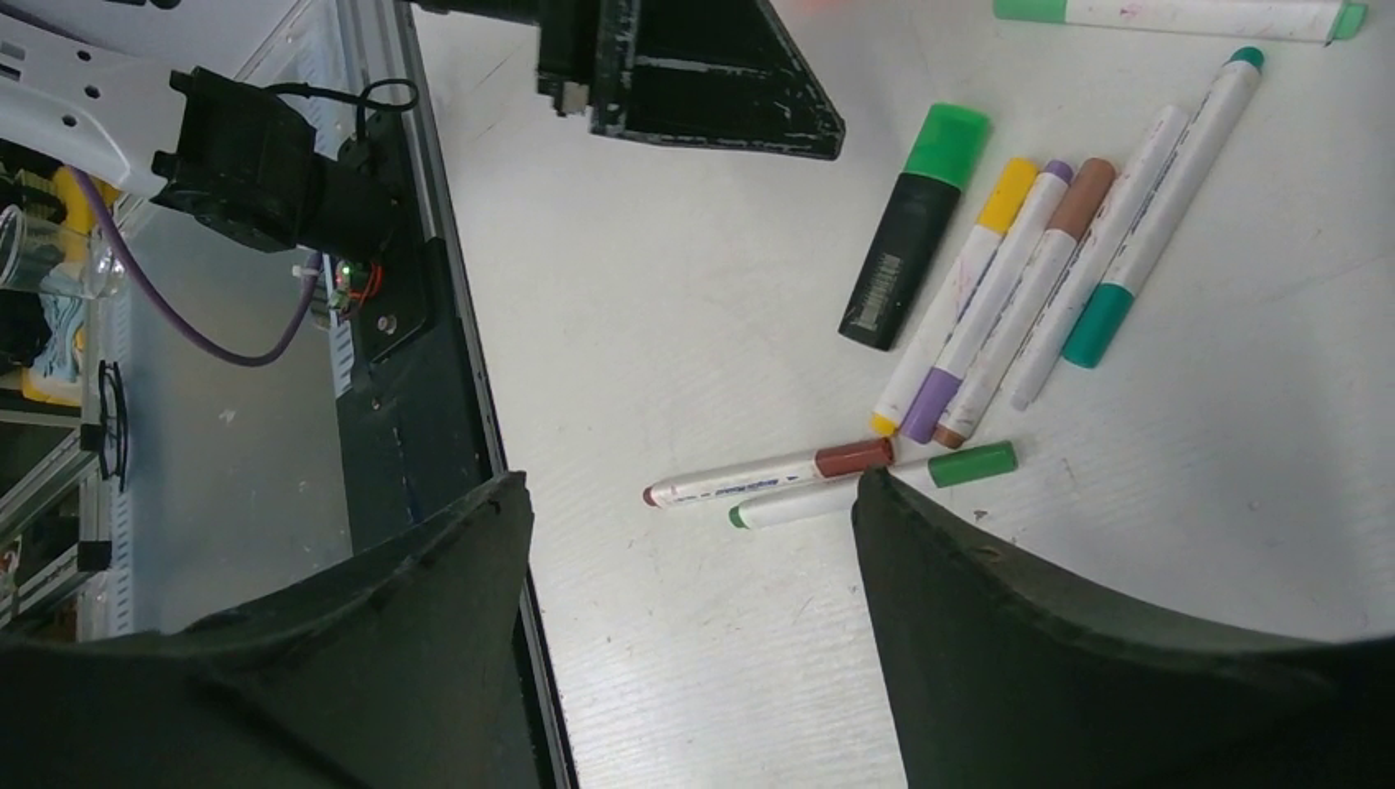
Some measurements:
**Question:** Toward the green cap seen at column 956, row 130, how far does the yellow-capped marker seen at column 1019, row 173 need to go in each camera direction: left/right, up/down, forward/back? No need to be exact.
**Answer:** 21 millimetres left, 21 millimetres up, 11 millimetres forward.

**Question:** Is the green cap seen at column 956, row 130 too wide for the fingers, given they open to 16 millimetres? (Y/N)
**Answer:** Y.

